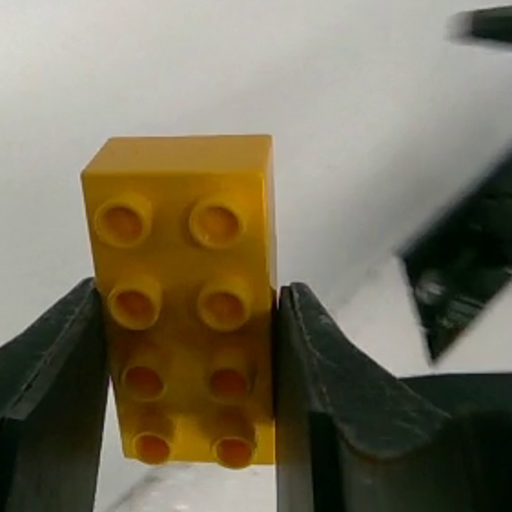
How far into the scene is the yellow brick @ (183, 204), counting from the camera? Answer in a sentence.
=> The range from the camera to the yellow brick @ (183, 204) is 12.0 centimeters.
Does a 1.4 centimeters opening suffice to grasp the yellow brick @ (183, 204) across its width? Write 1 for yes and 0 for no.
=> 0
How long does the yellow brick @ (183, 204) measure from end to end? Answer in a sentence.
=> The physical length of the yellow brick @ (183, 204) comes to roughly 6.3 centimeters.
